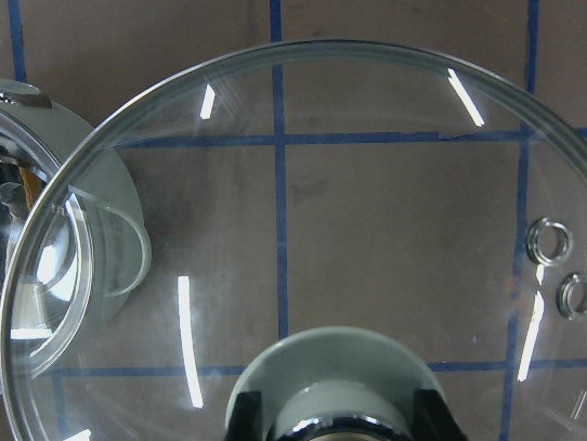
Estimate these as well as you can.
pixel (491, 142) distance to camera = 46cm
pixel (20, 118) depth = 36cm
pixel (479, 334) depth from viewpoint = 49cm
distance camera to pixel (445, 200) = 47cm
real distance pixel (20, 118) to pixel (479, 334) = 44cm
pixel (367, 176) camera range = 47cm
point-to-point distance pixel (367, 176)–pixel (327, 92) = 9cm
